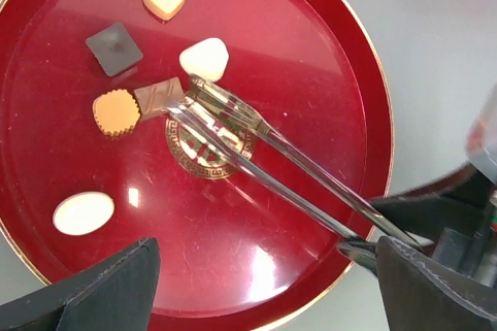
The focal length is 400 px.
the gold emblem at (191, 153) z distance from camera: 29.9 cm.
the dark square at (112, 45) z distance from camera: 26.3 cm.
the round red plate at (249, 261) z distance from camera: 31.6 cm.
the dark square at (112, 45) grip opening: 2.7 cm.
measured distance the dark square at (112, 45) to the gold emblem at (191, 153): 8.9 cm.
